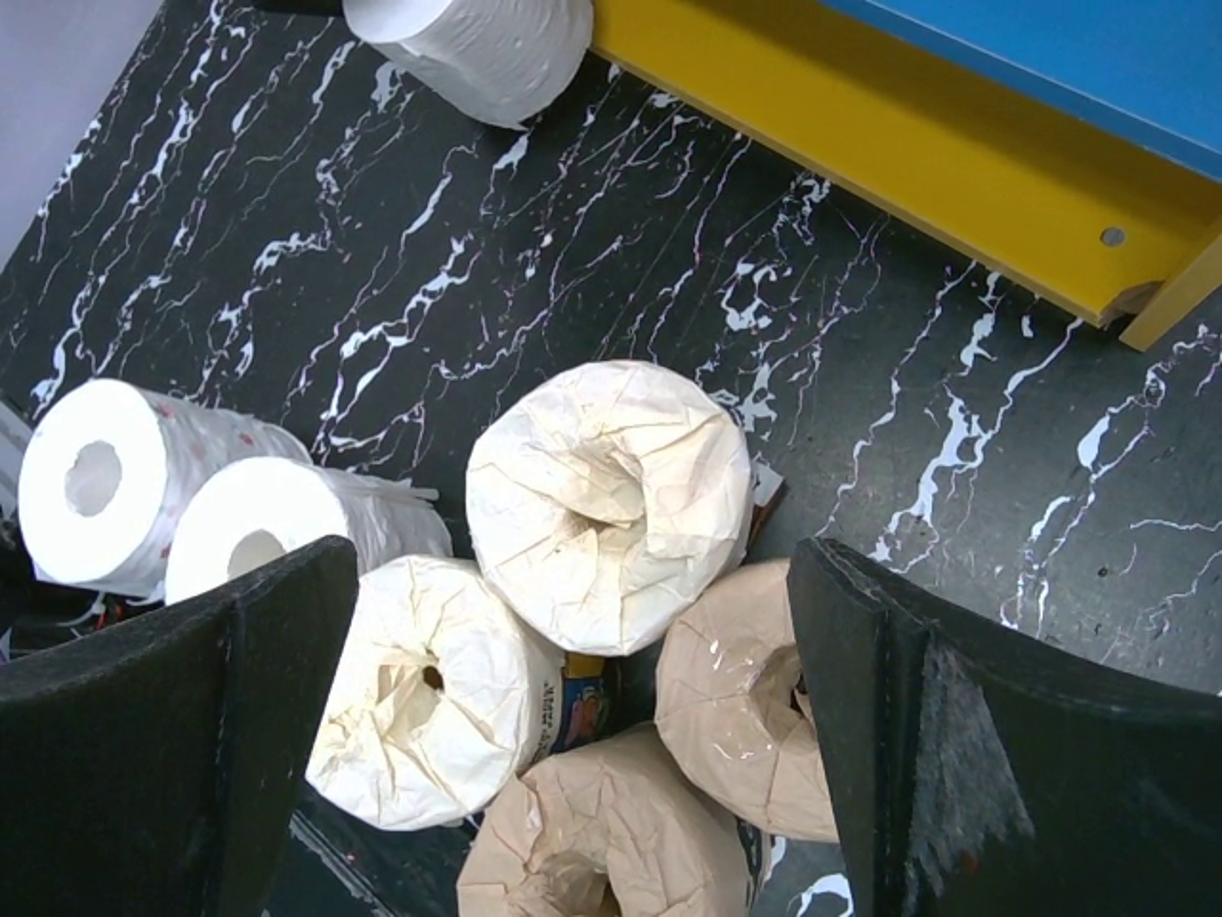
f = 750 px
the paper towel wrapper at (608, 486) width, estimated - 11.1 cm
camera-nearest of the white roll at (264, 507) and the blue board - the blue board
